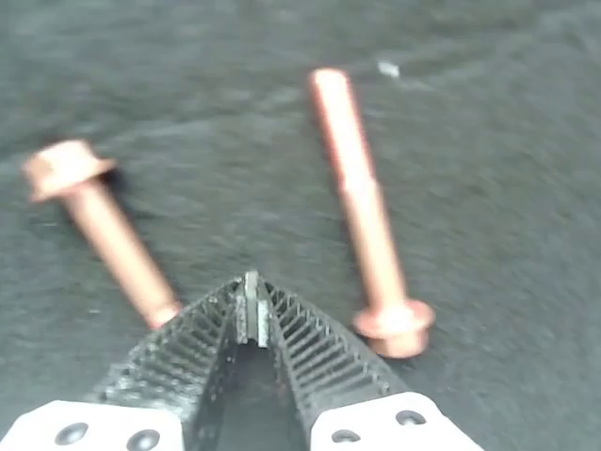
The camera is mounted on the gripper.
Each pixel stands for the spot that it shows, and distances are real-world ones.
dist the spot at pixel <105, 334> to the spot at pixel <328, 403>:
8.7 cm
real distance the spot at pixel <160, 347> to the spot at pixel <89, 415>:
2.4 cm
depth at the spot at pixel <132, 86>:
12.3 cm
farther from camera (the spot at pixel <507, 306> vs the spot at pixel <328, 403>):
the spot at pixel <507, 306>
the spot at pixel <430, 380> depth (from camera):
15.8 cm
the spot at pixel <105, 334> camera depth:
13.7 cm
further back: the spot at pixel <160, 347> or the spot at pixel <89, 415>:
the spot at pixel <160, 347>
